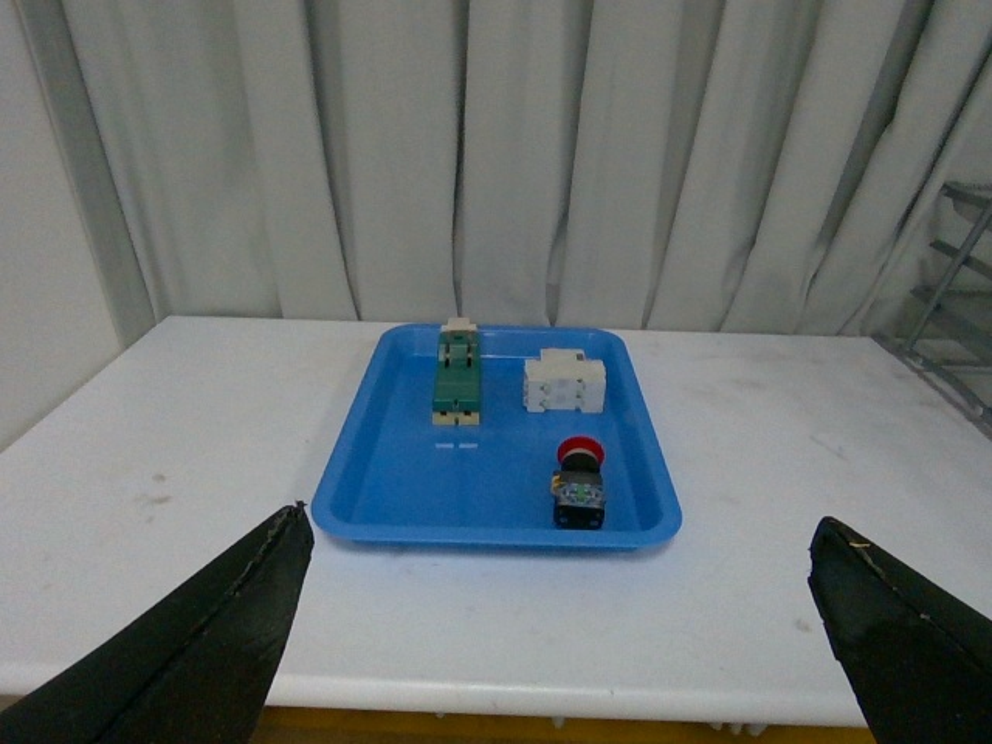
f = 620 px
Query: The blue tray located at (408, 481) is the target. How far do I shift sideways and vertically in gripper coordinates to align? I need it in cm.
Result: Aligning the claw with the blue tray located at (408, 481) in the gripper's frame takes 8.0 cm to the left and 25.9 cm down.
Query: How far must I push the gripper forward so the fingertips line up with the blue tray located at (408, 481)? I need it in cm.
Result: 32.5 cm in the pointing direction.
